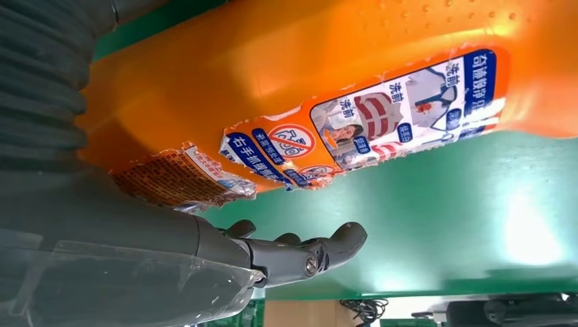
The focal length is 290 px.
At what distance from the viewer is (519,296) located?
0.606 metres

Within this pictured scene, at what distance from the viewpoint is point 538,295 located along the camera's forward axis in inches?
22.83

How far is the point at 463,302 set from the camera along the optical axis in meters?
0.753

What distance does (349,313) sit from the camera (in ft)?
2.376

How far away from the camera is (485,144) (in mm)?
202
